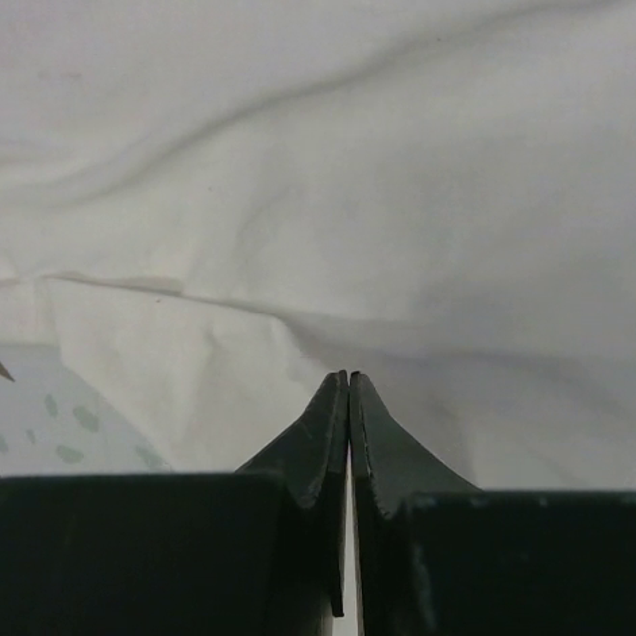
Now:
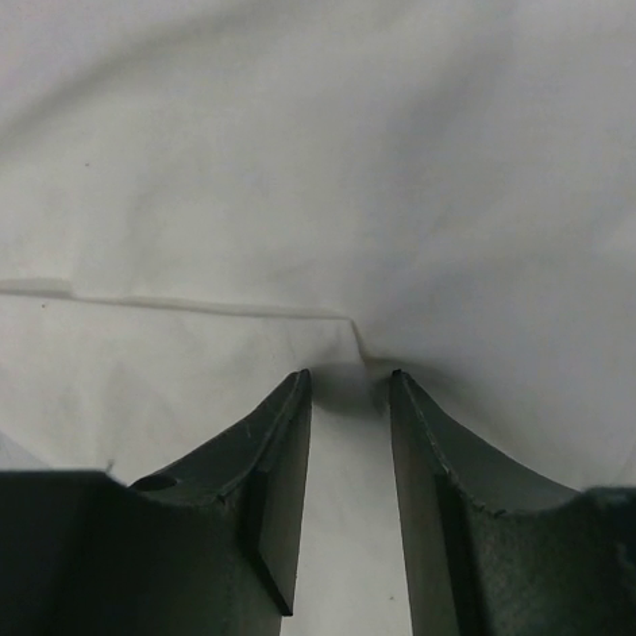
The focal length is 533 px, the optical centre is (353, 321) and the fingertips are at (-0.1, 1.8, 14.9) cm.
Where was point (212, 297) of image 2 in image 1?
[297, 301]
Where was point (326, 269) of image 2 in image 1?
[395, 282]
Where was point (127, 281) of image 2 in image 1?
[229, 283]
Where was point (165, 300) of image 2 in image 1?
[257, 302]
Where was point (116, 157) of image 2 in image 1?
[235, 183]
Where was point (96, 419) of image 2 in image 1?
[187, 399]
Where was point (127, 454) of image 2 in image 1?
[209, 433]
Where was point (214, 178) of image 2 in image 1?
[311, 204]
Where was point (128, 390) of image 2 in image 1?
[217, 377]
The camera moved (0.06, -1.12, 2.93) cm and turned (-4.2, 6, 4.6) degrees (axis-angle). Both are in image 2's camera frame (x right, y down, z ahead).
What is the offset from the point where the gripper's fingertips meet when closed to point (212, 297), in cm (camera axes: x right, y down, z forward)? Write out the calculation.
Same point in image 1: (297, 301)
Lens distortion: small
Without the rotation = (297, 301) rotated by (4.2, -6, -4.6) degrees = (236, 268)
Parallax in y = 268 - 297 = -29 px
Pixels from centre = 268 - 321 = -53 px
Depth = (focal length * move down - pixels from centre * move ahead) / parallax = (533 * (-1.12) - (-53) * 2.93) / (-29) = (-596.96 - (-155.29)) / (-29) = -441.67 / (-29) = 15.2 cm
Right of the camera = (x - centre x) * depth / focal length = (212 - 353) * 15.2 / 533 = -4.0 cm
Down from the camera = (y - centre y) * depth / focal length = (297 - 321) * 15.2 / 533 = -0.7 cm
From the fingertips = (right, down, depth) - fingertips = (-4.0, -0.7, 15.2) - (-0.1, 1.8, 14.9) = (-3.9, -2.5, 0.3) cm
Would the fingertips close on that exact spot? no
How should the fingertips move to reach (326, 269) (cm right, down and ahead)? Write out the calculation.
Same point in image 1: (395, 282)
Lens distortion: small
Without the rotation = (395, 282) rotated by (4.2, -6, -4.6) degrees = (334, 242)
Parallax in y = 242 - 269 = -27 px
Pixels from centre = 242 - 321 = -79 px
Depth = (focal length * move down - pixels from centre * move ahead) / parallax = (533 * (-1.12) - (-79) * 2.93) / (-27) = (-596.96 - (-231.47)) / (-27) = -365.49 / (-27) = 13.5 cm
Right of the camera = (x - centre x) * depth / focal length = (326 - 353) * 13.5 / 533 = -0.7 cm
Down from the camera = (y - centre y) * depth / focal length = (269 - 321) * 13.5 / 533 = -1.3 cm
From the fingertips = (right, down, depth) - fingertips = (-0.7, -1.3, 13.5) - (-0.1, 1.8, 14.9) = (-0.6, -3.1, -1.4) cm
Would the fingertips close on that exact spot? no
